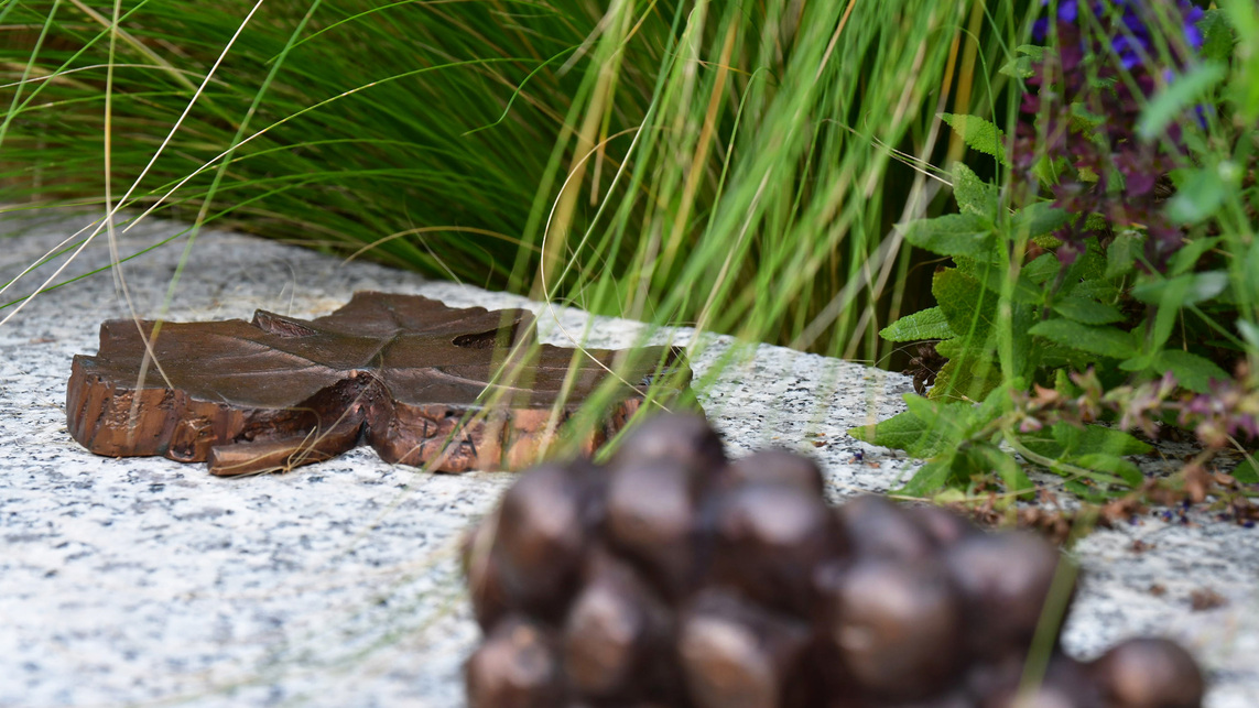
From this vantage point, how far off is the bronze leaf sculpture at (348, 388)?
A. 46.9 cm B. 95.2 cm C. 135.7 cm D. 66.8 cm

D

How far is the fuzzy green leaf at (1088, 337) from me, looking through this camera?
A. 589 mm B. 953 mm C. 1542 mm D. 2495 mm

A

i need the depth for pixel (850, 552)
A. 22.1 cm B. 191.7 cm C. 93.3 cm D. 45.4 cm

D

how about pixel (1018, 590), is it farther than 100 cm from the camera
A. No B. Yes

A

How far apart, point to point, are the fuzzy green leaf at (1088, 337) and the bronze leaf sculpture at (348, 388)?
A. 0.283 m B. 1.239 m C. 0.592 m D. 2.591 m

A

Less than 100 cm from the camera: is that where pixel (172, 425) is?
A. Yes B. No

A

